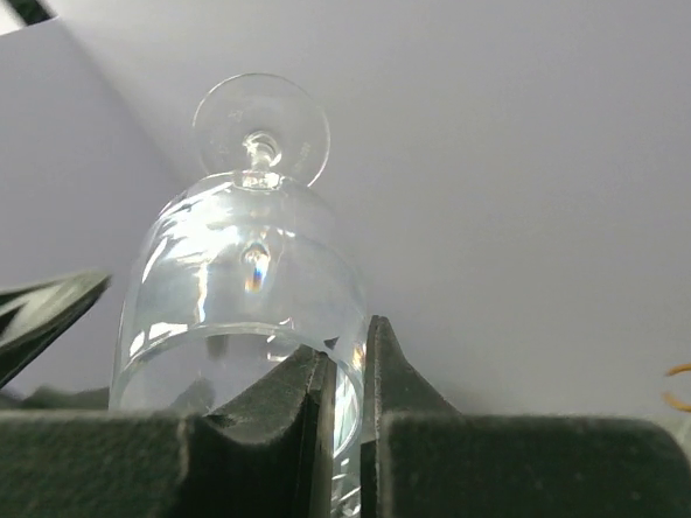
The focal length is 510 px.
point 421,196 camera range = 68.2 centimeters
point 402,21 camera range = 55.7 centimeters
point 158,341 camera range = 11.9 centimeters
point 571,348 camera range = 68.5 centimeters
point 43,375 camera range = 72.8 centimeters
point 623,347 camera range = 64.0 centimeters
